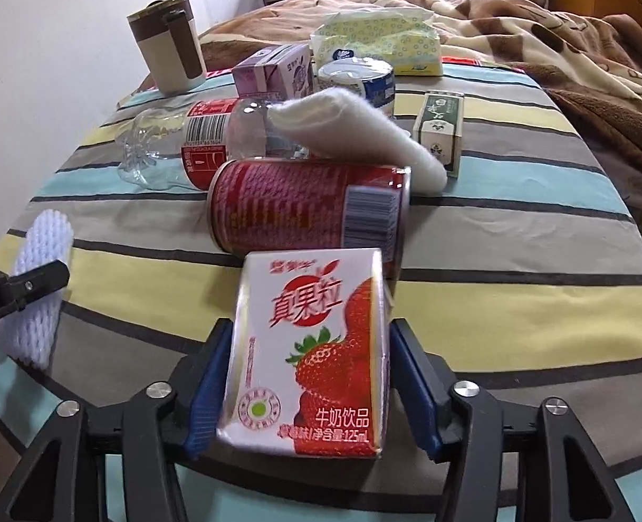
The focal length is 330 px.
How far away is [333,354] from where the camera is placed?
0.10 m

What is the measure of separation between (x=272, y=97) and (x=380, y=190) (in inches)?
4.73

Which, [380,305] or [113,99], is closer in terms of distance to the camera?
[380,305]

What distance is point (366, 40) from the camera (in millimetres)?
288

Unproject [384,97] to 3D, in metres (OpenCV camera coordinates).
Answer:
(0.039, -0.098, 0.176)

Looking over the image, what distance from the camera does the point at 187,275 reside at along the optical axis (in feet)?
0.56

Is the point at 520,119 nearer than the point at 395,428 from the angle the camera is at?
No

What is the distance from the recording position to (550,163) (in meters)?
0.19

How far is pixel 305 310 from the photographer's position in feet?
0.35

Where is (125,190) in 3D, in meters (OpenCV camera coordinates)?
(-0.165, -0.058, 0.234)

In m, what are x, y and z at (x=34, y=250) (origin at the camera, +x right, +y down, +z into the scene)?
(-0.195, -0.004, 0.157)

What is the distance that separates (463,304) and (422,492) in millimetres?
84

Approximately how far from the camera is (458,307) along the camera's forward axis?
0.451ft

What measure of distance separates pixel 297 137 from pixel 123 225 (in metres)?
0.16

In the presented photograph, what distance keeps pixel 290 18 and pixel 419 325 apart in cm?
84.0

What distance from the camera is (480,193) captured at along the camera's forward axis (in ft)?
0.59

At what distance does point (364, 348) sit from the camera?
95 mm

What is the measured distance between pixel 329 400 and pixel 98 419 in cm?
6.6

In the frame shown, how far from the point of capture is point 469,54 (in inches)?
17.37

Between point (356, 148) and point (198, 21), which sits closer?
point (356, 148)

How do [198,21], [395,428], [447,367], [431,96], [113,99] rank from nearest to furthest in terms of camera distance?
[447,367]
[395,428]
[431,96]
[113,99]
[198,21]

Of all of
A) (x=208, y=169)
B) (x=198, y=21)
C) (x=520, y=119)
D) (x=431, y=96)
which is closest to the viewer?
(x=208, y=169)

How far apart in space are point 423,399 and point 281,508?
2.82 inches
